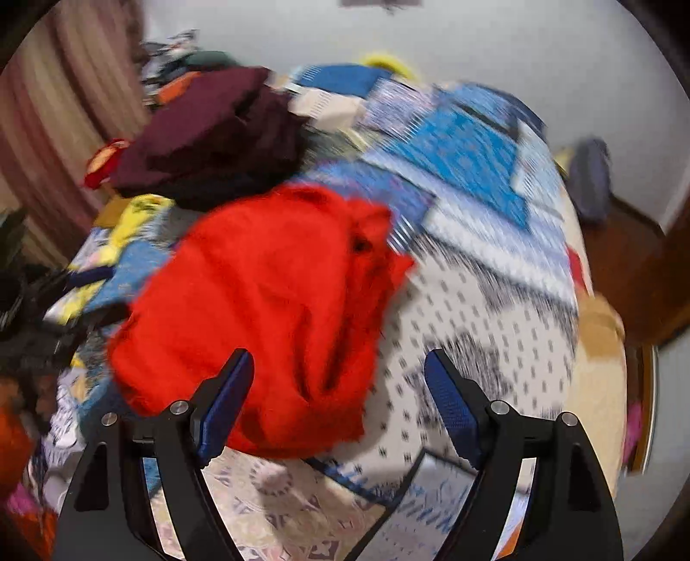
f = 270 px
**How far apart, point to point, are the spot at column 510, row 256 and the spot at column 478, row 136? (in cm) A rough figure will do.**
28

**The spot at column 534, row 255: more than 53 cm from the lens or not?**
no

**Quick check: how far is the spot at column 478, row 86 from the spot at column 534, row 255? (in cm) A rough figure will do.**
53

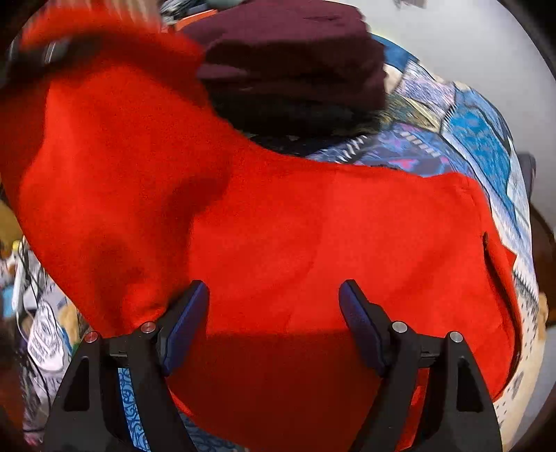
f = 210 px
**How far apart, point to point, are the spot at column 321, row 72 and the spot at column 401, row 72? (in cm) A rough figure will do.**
43

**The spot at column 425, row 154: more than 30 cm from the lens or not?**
no

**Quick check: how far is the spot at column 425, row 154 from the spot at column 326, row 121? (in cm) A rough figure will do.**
14

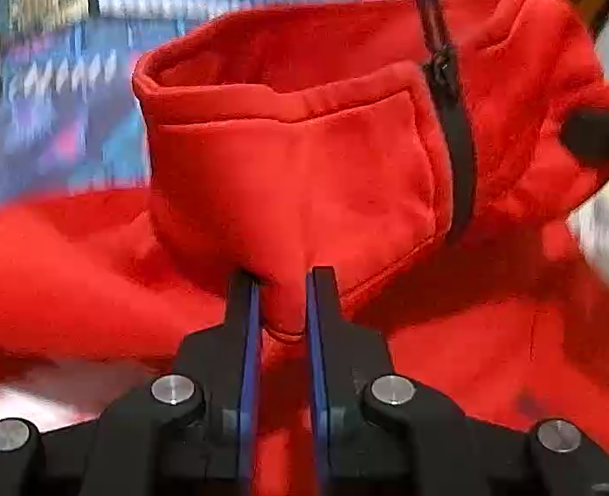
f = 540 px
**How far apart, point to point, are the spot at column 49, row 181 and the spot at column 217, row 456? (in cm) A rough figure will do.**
23

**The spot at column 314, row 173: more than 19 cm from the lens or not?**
no

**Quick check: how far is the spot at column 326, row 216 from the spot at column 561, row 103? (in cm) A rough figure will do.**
11

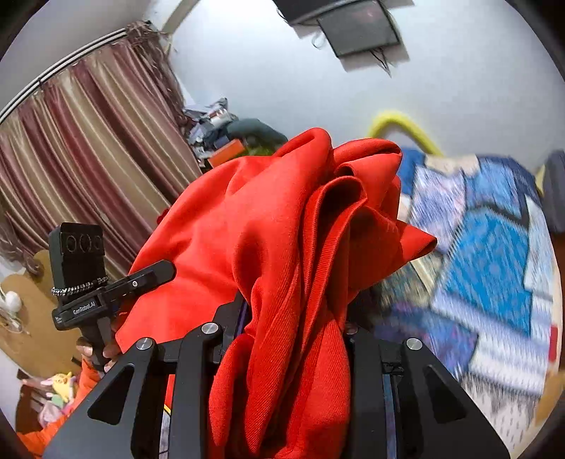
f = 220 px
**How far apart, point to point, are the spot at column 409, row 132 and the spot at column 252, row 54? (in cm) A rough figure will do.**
117

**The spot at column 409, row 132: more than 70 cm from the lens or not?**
yes

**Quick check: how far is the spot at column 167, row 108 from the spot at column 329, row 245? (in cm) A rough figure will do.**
204

